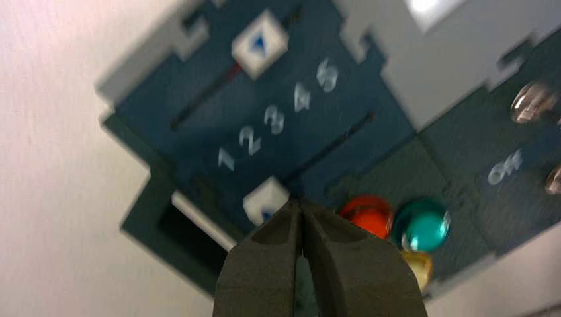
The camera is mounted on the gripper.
1. Let me know the depth of pixel (444, 166). (in mm) No need to be exact. Answer in JSON.
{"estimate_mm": 147}
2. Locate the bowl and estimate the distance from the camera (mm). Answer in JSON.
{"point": null, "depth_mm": null}
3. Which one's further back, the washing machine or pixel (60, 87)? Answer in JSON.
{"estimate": null}
4. If I'm looking through this camera, how far away is the top slider? (in mm) No need to be exact. Answer in JSON.
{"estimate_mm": 106}
